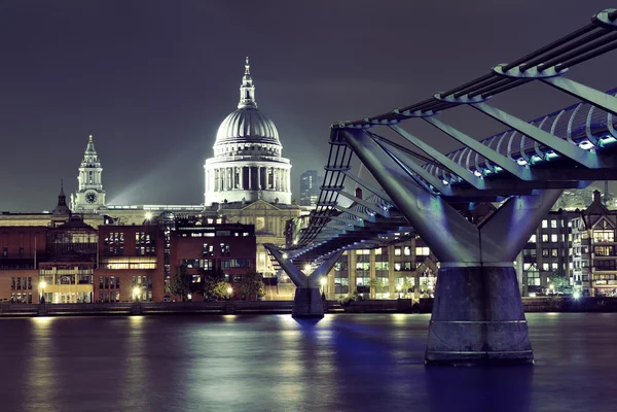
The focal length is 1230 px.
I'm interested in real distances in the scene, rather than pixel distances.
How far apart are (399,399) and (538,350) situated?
2926 centimetres

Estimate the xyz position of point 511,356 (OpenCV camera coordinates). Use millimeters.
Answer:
(8921, 6617, 54031)

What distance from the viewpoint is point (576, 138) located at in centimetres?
4347

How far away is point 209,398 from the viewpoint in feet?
166

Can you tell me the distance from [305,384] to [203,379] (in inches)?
236

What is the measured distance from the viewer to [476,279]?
53.6 m

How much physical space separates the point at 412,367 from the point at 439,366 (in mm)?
7126

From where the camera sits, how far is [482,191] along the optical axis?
174 ft

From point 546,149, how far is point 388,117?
29.5 feet

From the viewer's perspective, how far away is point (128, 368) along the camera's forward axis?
67.7 m

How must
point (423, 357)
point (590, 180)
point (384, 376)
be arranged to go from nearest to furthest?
1. point (590, 180)
2. point (384, 376)
3. point (423, 357)

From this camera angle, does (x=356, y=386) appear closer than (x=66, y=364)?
Yes

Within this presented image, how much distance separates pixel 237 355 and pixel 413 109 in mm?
31687

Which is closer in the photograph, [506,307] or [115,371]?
[506,307]

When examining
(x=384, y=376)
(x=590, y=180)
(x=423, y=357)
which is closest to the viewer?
(x=590, y=180)

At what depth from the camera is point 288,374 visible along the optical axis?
62438mm

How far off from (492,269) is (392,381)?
7.21 metres

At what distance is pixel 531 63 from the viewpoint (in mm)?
37812

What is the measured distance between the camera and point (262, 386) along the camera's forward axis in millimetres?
55500

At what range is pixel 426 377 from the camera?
55812mm

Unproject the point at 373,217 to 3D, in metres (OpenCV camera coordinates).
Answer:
(4.22, 0.76, 79.50)

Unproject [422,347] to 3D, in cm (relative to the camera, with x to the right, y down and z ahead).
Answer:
(736, 915, 7962)

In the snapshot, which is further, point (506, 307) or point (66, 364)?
point (66, 364)
